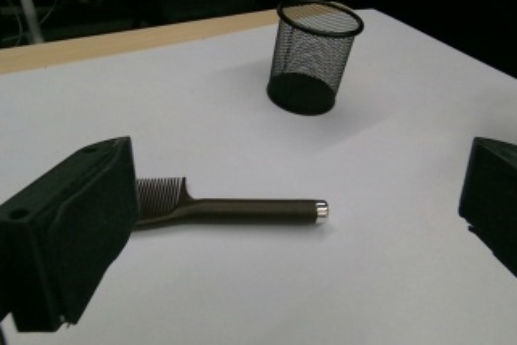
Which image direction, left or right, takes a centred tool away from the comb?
right
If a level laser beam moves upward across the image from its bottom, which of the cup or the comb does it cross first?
the comb
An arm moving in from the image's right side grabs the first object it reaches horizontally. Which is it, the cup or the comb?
the cup
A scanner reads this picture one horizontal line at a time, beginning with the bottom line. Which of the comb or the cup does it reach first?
the comb
